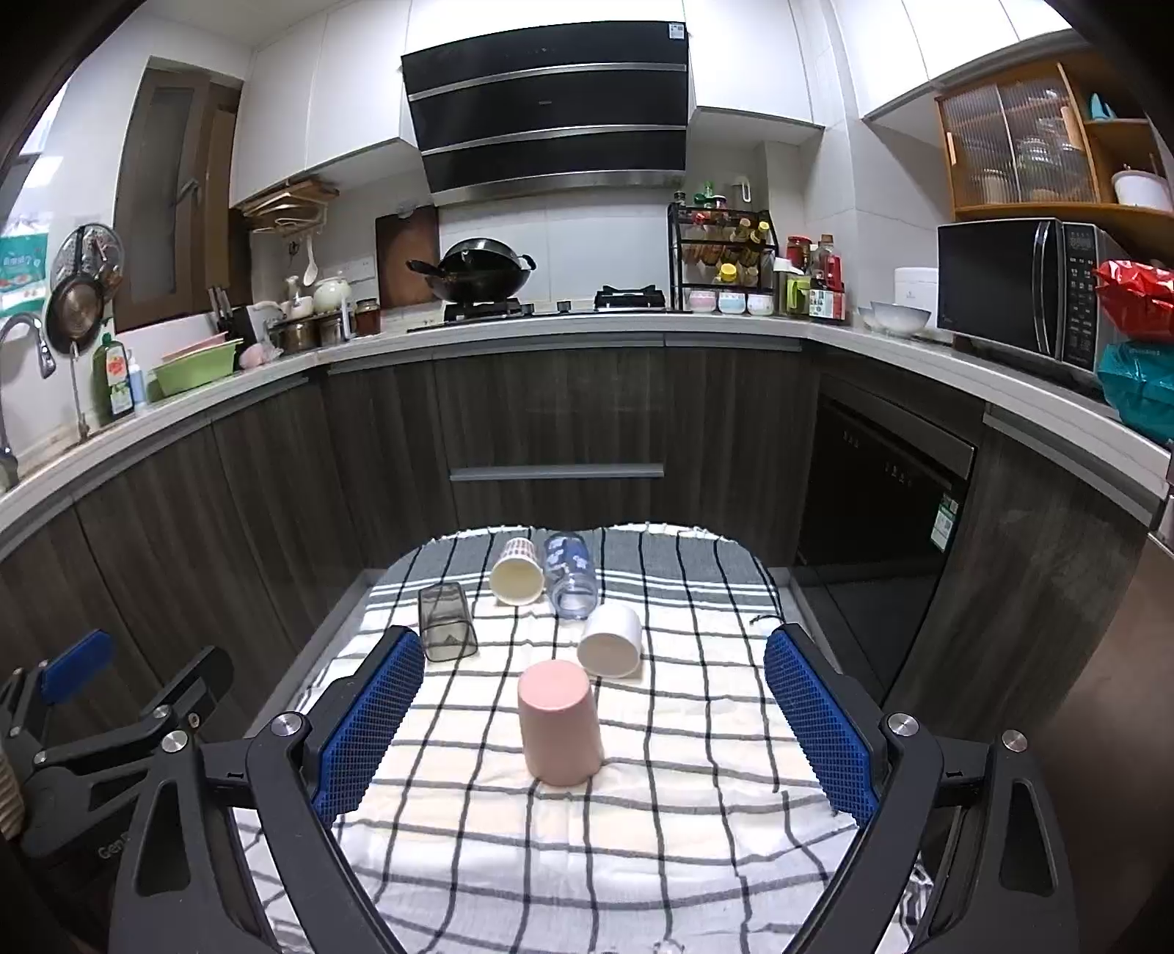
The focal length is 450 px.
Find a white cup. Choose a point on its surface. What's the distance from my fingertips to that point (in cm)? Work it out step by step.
Where the fingertips would meet: pixel (597, 630), depth ≈ 12.9 cm
White cup: pixel (613, 634), depth ≈ 45.4 cm
Forward = object depth - fingertip depth = 45.4 - 12.9 = 32.5 cm
Right of the fingertips ≈ 2.0 cm
Down from the fingertips ≈ 9.6 cm
Distance = sqrt(forward^2 + right^2 + down^2) = sqrt(32.5^2 + 2.0^2 + 9.6^2) = 33.9 cm
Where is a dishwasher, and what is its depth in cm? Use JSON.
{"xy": [886, 481], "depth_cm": 73.8}
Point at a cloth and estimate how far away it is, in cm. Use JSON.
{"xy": [703, 836], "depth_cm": 29.3}
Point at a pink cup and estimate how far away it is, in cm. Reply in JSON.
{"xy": [556, 704], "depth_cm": 32.0}
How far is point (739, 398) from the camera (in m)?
1.10
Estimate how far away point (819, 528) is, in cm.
108.4
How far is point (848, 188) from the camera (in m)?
0.89
